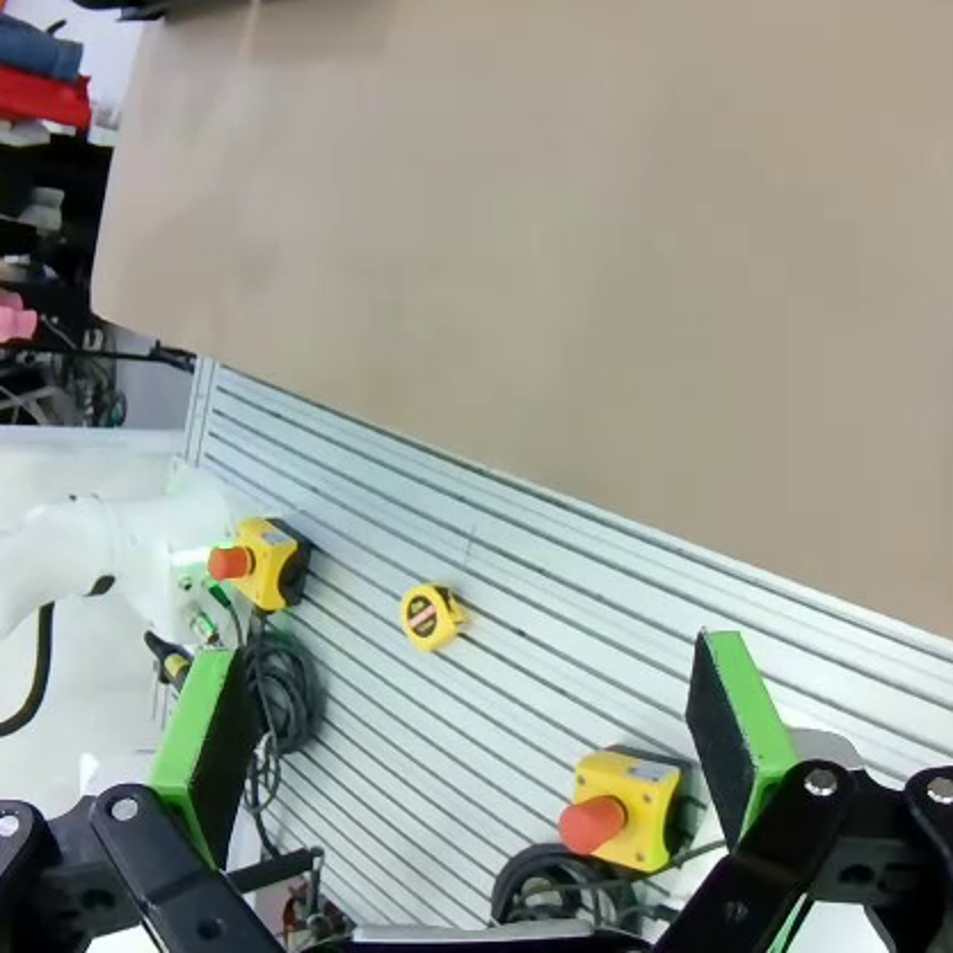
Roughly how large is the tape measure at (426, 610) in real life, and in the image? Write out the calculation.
True size ≈ 6.1 cm
Opposite edges: (410, 589), (449, 641)
Size in the image = √((449 − 410)² + (641 − 589)²) = 65 px
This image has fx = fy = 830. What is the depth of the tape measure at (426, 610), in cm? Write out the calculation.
Distance = focal length × true size ÷ size in the image = 830 × 6.1 ÷ 65 = 77.9 cm
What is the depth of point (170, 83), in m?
0.892
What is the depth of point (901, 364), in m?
0.376
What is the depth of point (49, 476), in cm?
187.2
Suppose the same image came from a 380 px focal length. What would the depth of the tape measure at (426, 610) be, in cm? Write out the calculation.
Distance = focal length × true size ÷ size in the image = 380 × 6.1 ÷ 65 = 35.7 cm
